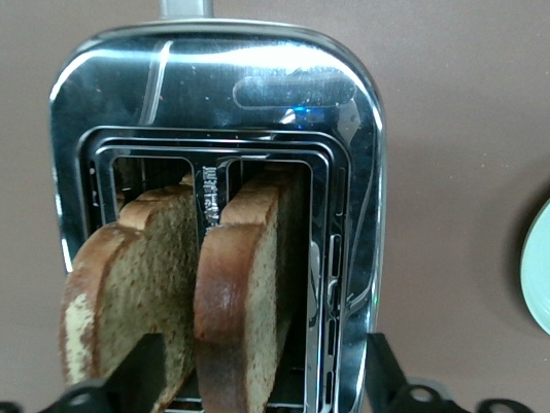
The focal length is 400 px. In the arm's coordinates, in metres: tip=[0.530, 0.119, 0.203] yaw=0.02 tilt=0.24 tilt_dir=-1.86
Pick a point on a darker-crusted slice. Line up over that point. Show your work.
Darker-crusted slice: pixel (240, 314)
Where the gripper would land: (265, 342)
Error right in the image ≈ -0.007 m
Error up in the image ≈ 0.023 m
Image right, in the arm's axes = (cos(yaw), sin(yaw)) = (cos(0.02), sin(0.02)) = (1.000, 0.020)
Image up, in the arm's axes = (-sin(yaw), cos(yaw)) = (-0.020, 1.000)
Move = error right × image right + error up × image up = -0.007 × (1.000, 0.020) + 0.023 × (-0.020, 1.000) = (-0.007, 0.023) m
Target = tip + move = (0.530, 0.119) + (-0.007, 0.023) = (0.523, 0.142) m
Distance to move = √((-0.007)² + 0.023²) = 0.024 m
Already lined up (within 0.02 m)? 0.024 ≥ 0.02, so no
